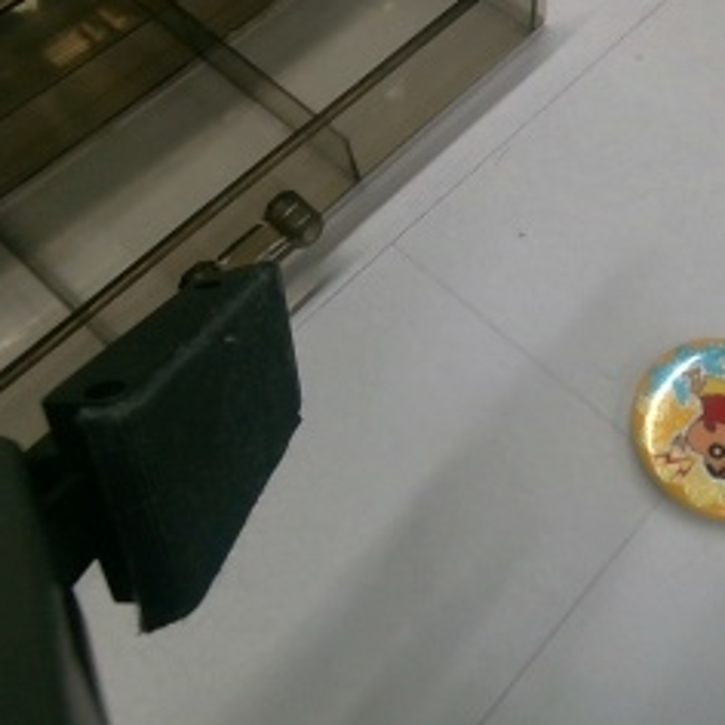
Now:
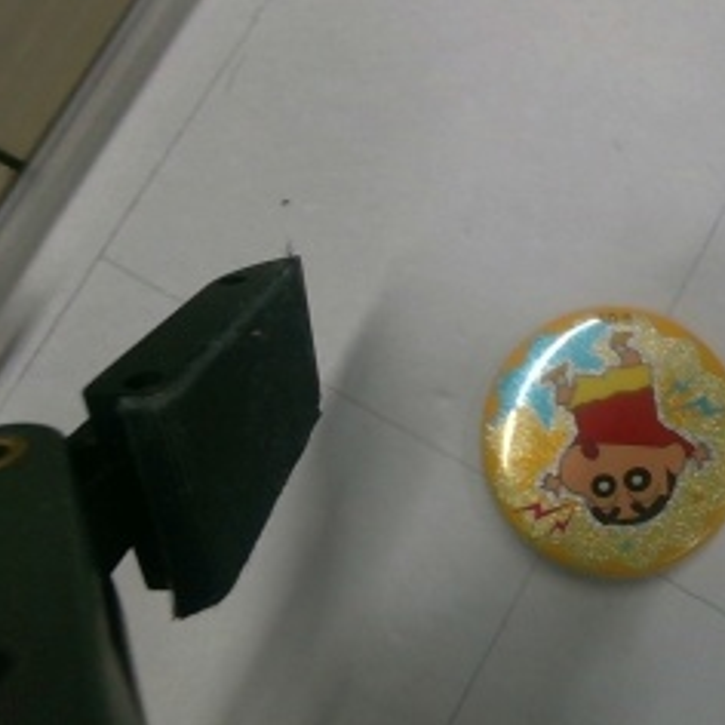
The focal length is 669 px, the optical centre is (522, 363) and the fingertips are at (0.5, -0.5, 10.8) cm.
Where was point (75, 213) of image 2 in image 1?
[383, 214]
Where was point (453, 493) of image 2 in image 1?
[603, 443]
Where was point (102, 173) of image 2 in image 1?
[406, 195]
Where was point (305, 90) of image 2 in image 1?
[547, 171]
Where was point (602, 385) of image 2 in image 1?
[723, 386]
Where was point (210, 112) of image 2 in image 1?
[483, 172]
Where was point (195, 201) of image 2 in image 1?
[462, 223]
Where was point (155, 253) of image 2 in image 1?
[428, 248]
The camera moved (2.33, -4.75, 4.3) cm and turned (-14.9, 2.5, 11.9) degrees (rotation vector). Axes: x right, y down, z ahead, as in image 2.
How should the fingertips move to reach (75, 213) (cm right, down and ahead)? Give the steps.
In image 1: (383, 214)
Lens distortion: small
Without the rotation = (383, 214) rotated by (14.9, -2.5, -11.9) degrees = (288, 54)
Parallax in x = 288 - 75 = 213 px
Pixels from centre = 288 - 522 = -234 px
Depth = (focal length * move right - pixels from centre * move ahead) / parallax = (669 * 2.33 - (-234) * 4.3) / 213 = (1558.77 - (-1006.2)) / 213 = 2564.97 / 213 = 12.0 cm
Right of the camera = (x - centre x) * depth / focal length = (75 - 522) * 12.0 / 669 = -8.0 cm
Down from the camera = (y - centre y) * depth / focal length = (213 - 363) * 12.0 / 669 = -2.7 cm
Offset = (right, down, depth) - fingertips = (-8.0, -2.7, 12.0) - (0.5, -0.5, 10.8) = (-8.5, -2.2, 1.2) cm
Between the fingers? no
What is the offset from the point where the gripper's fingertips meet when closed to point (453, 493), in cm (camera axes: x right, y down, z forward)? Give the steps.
In image 1: (603, 443)
Lens distortion: small
Without the rotation = (603, 443) rotated by (14.9, -2.5, -11.9) degrees = (571, 254)
Parallax in y = 254 - 493 = -239 px
Pixels from centre = 254 - 363 = -109 px
Depth = (focal length * move down - pixels from centre * move ahead) / parallax = (669 * (-4.75) - (-109) * 4.3) / (-239) = (-3177.75 - (-468.7)) / (-239) = -2709.05 / (-239) = 11.3 cm
Right of the camera = (x - centre x) * depth / focal length = (453 - 522) * 11.3 / 669 = -1.2 cm
Down from the camera = (y - centre y) * depth / focal length = (493 - 363) * 11.3 / 669 = 2.2 cm
Offset = (right, down, depth) - fingertips = (-1.2, 2.2, 11.3) - (0.5, -0.5, 10.8) = (-1.7, 2.7, 0.5) cm
Between the fingers? no
